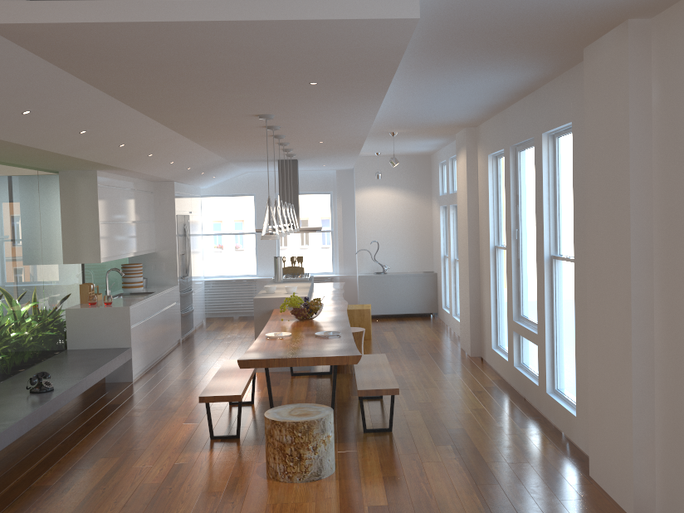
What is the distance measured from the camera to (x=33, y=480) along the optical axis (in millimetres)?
5026

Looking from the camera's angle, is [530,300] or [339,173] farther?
[339,173]

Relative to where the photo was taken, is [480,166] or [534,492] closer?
[534,492]

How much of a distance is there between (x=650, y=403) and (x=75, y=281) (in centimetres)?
640

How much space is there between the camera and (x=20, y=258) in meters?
6.89

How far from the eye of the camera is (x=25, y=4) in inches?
120

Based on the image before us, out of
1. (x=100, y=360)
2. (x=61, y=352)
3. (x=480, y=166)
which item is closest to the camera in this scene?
(x=100, y=360)

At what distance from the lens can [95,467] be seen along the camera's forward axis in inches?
206

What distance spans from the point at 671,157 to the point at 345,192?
942 cm

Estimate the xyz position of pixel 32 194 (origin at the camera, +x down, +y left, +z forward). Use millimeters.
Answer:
(-595, 2969, 7210)

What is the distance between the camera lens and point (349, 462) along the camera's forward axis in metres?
5.11

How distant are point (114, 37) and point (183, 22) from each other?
419mm

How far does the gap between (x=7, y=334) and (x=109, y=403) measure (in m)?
1.13

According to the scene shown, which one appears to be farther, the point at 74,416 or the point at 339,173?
the point at 339,173

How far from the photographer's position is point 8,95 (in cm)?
407

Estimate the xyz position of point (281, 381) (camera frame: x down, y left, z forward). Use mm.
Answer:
(1307, 627, 7749)

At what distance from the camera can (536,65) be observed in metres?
5.00

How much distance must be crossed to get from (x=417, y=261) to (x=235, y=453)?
297 inches

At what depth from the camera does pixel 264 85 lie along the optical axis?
4.58m

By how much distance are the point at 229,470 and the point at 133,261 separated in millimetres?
5948

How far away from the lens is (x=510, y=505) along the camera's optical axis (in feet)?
14.0

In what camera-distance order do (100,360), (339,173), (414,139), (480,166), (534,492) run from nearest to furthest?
(534,492) < (100,360) < (480,166) < (414,139) < (339,173)

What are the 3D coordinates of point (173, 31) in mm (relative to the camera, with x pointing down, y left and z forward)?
(-978, 734, 3233)
